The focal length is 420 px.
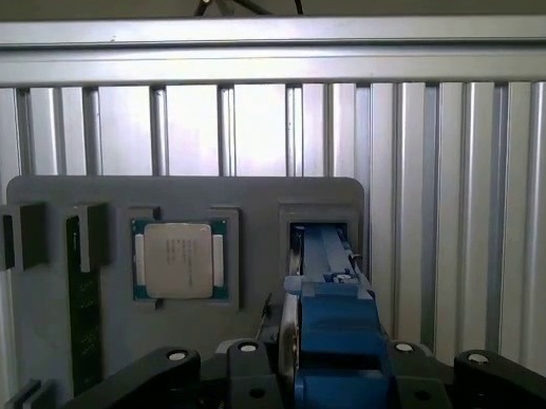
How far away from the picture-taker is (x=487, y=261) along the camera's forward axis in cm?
24.5

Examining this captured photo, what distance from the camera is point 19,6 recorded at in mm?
1024

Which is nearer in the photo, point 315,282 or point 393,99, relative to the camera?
point 315,282

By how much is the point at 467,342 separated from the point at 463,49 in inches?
6.85

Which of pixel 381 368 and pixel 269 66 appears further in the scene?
pixel 269 66

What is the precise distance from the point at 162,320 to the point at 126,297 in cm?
2.5

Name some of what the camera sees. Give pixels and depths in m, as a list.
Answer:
- green memory strip (82, 316): 0.231 m
- blue-framed disk (332, 349): 0.107 m
- whitish square chip (180, 260): 0.228 m

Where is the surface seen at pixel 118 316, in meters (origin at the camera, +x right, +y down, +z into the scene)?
(-0.090, 0.065, 0.246)

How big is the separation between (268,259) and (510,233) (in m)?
0.144

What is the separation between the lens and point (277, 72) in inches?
9.36

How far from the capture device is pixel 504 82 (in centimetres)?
23.7

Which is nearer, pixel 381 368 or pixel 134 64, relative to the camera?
pixel 381 368

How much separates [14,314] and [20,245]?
0.054 m

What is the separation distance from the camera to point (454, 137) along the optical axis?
23.9cm

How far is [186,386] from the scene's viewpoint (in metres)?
0.104

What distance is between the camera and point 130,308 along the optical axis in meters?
0.245

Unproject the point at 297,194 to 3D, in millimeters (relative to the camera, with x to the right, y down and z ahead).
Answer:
(14, -5, 236)

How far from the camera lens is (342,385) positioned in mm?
97
